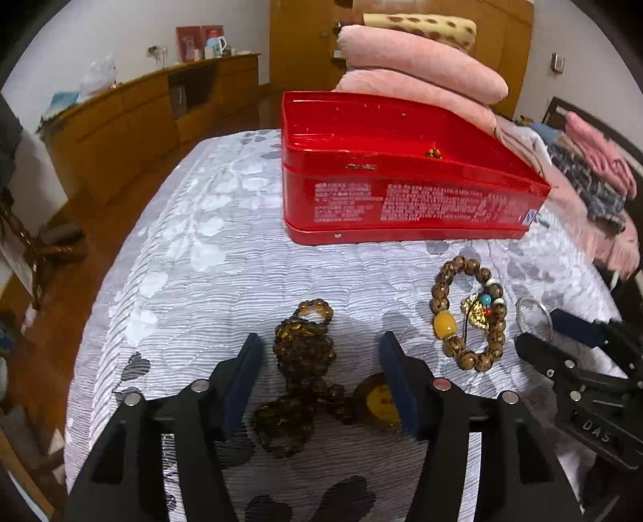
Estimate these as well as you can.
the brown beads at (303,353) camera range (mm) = 109
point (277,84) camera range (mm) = 2888
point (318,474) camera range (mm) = 81
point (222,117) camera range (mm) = 1665
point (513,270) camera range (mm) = 166
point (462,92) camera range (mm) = 602
